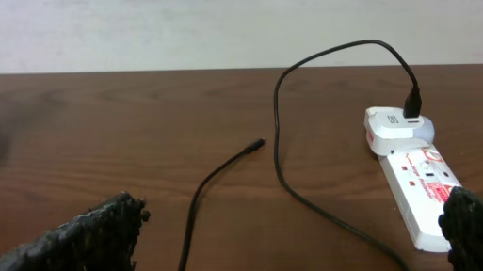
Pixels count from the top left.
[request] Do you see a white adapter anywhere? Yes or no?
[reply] yes
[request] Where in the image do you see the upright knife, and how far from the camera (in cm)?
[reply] upright knife not found
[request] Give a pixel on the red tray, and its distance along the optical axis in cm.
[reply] can't see any red tray
